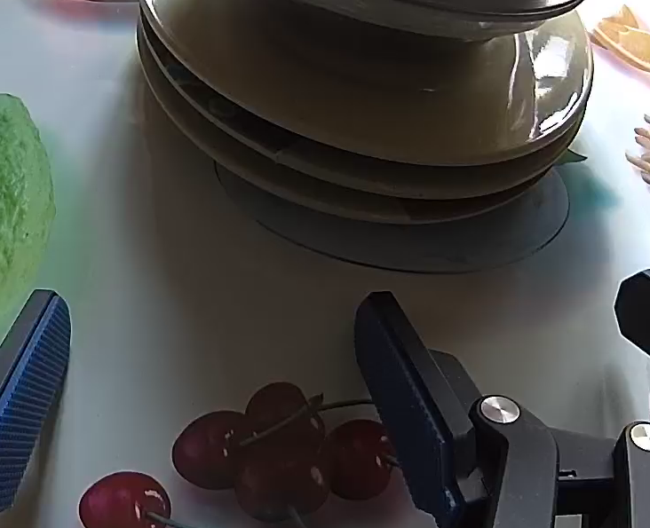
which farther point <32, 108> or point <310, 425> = point <32, 108>
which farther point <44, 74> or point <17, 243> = point <44, 74>
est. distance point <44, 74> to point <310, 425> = 13.3 cm
